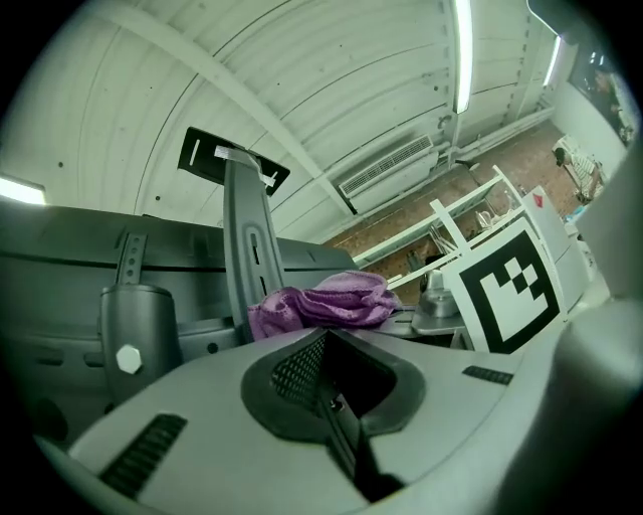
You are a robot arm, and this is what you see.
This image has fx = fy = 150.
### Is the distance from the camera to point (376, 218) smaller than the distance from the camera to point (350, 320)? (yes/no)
no

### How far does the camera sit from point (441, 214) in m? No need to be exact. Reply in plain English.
The estimated depth of point (441, 214) from the camera is 1.3 meters.

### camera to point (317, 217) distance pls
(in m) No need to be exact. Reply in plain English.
The z-distance from the camera to point (317, 217) is 2.5 meters.

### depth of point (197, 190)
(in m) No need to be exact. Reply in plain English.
The range from the camera to point (197, 190) is 1.2 meters.

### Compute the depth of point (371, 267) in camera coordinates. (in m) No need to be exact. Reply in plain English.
The depth of point (371, 267) is 2.2 meters.

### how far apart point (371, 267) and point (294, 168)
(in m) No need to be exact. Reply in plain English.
From point (371, 267) to point (294, 168) it is 1.7 meters.

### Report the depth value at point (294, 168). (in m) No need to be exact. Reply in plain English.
From the look of it, point (294, 168) is 1.5 meters from the camera.

